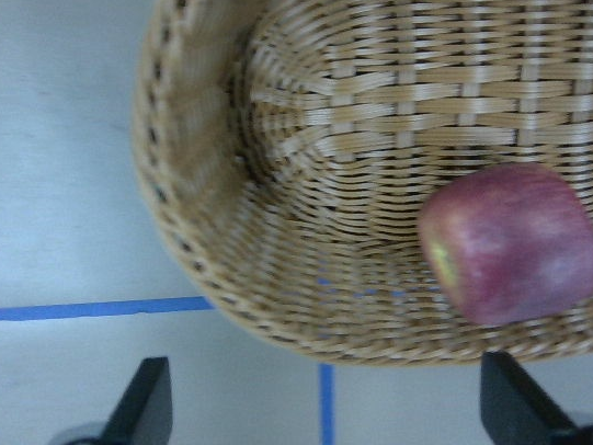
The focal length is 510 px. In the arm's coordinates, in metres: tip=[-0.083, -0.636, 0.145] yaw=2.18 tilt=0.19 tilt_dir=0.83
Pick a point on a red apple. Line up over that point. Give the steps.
Red apple: pixel (510, 247)
Spot straight below the gripper: (296, 218)
Gap right in the image ≈ 0.091 m
Gap up in the image ≈ 0.007 m (as if seen from straight overhead; perspective puts the point's pixel below the landing spot)
Image right, in the arm's axes = (cos(yaw), sin(yaw)) = (cos(2.18), sin(2.18)) = (-0.572, 0.820)
Image up, in the arm's axes = (-sin(yaw), cos(yaw)) = (-0.820, -0.572)
Move = gap right * image right + gap up * image up = 0.091 * (-0.572, 0.820) + 0.007 * (-0.820, -0.572) = (-0.058, 0.071) m
Target = tip + move = (-0.083, -0.636) + (-0.058, 0.071) = (-0.141, -0.565) m
Length of the move = sqrt((-0.058)^2 + 0.071^2) = 0.092 m
Lined up to begin with (within 0.02 m)? 0.092 >= 0.02, so no
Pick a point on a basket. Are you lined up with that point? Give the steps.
Basket: pixel (338, 67)
Spot straight below the gripper: (296, 218)
Gap right in the image ≈ 0.022 m
Gap up in the image ≈ 0.082 m
Image right, in the arm's axes = (cos(yaw), sin(yaw)) = (cos(2.18), sin(2.18)) = (-0.572, 0.820)
Image up, in the arm's axes = (-sin(yaw), cos(yaw)) = (-0.820, -0.572)
Move = gap right * image right + gap up * image up = 0.022 * (-0.572, 0.820) + 0.082 * (-0.820, -0.572) = (-0.080, -0.029) m
Target = tip + move = (-0.083, -0.636) + (-0.080, -0.029) = (-0.163, -0.665) m
Length of the move = sqrt((-0.080)^2 + (-0.029)^2) = 0.085 m
Lined up (within 0.02 m)? 0.085 >= 0.02, so no
